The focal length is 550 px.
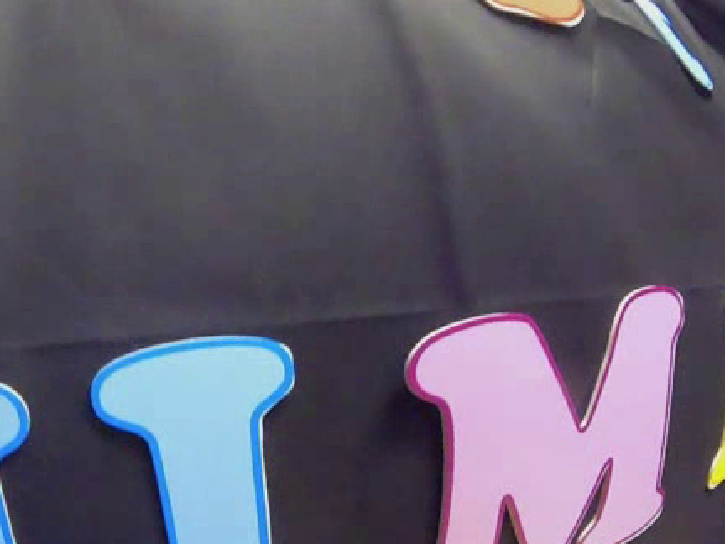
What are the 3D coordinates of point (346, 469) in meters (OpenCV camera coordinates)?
(-0.004, 0.157, 0.362)

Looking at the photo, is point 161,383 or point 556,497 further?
point 556,497

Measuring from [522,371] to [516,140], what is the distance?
0.229 m

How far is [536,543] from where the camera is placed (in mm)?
434

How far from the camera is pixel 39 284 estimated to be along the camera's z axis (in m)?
0.288

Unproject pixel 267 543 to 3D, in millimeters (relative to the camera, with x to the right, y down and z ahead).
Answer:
(-53, 213, 329)

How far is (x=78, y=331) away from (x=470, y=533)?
360mm

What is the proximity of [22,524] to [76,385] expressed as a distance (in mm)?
117

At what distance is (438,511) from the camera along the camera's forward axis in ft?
1.292

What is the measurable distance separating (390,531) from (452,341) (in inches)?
6.66

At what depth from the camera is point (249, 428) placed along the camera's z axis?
0.333 meters

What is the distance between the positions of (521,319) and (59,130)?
1.263ft

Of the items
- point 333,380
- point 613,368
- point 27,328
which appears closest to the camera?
point 27,328

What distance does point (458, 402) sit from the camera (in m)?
0.401

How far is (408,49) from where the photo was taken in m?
0.447

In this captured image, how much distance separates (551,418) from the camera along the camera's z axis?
1.441 ft

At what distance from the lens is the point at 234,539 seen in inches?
12.54

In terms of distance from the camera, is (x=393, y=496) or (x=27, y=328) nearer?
(x=27, y=328)

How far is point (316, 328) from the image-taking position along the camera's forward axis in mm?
365

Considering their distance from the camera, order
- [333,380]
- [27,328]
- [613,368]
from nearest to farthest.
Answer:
[27,328] → [333,380] → [613,368]

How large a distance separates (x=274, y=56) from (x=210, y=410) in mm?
303

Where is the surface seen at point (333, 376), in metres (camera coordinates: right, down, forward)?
(-0.019, 0.081, 0.365)
